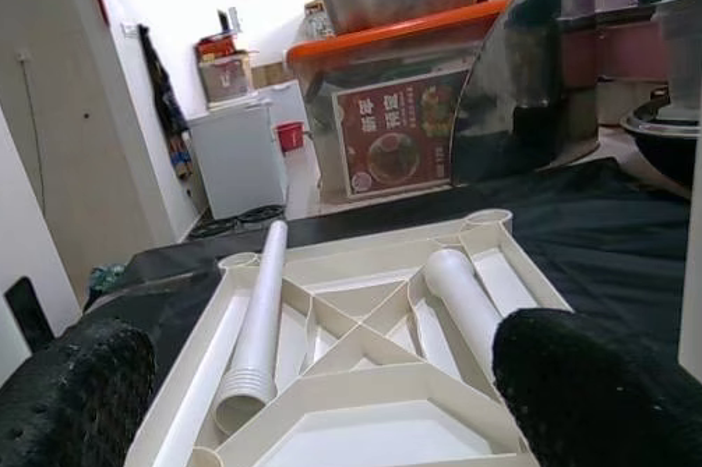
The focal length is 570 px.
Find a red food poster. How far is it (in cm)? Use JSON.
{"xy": [395, 126], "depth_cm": 100.3}
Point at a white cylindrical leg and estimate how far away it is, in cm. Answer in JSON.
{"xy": [246, 391], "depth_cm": 44.3}
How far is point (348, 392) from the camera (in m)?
0.449
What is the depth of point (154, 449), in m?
0.411
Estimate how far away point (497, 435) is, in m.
0.368
